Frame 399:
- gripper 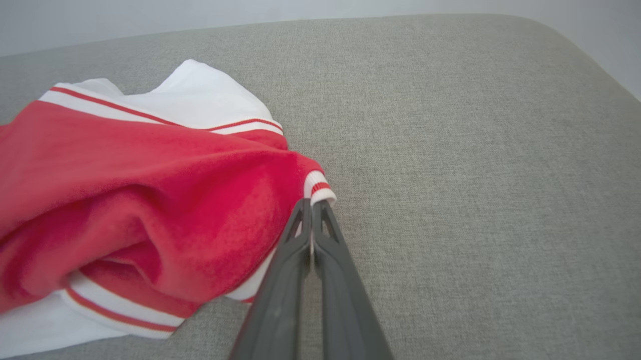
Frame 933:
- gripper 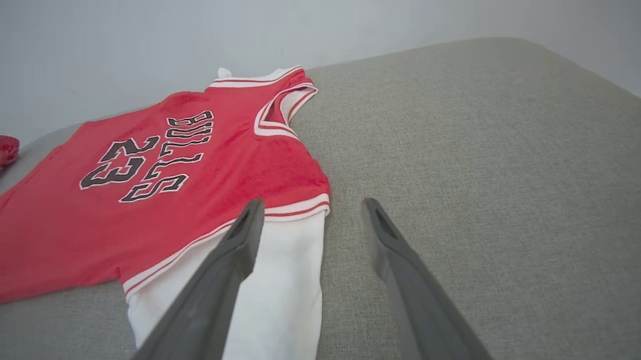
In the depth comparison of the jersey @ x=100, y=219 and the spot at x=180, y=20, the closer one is the jersey @ x=100, y=219.
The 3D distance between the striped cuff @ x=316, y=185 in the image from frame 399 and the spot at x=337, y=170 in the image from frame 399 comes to 6 cm.
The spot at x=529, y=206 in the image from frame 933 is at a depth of 16 cm.
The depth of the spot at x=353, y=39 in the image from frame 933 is 53 cm.
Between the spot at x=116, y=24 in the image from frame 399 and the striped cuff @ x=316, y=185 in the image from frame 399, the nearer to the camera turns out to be the striped cuff @ x=316, y=185 in the image from frame 399.
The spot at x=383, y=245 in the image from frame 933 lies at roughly 8 cm from the camera.
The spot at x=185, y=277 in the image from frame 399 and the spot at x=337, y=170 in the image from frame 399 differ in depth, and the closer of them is the spot at x=185, y=277 in the image from frame 399.
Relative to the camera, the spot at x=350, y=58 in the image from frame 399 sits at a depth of 23 cm.
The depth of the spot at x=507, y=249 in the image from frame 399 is 13 cm.
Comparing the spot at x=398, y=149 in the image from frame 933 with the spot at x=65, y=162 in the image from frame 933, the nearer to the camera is the spot at x=398, y=149 in the image from frame 933.
